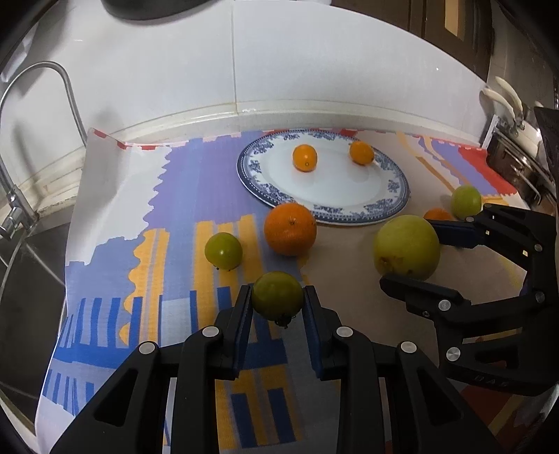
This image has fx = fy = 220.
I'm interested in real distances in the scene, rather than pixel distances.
dist pixel (327, 252) to pixel (454, 309): 11.6cm
measured depth of pixel (249, 170): 24.0cm
pixel (454, 309) distance to camera: 7.5cm
real distance pixel (290, 280) to pixel (363, 266): 8.8cm
depth difference (pixel (225, 81) farther than pixel (324, 289)): 10.3cm
pixel (290, 280) camera distance: 11.1cm
depth reading for pixel (363, 266): 17.0cm
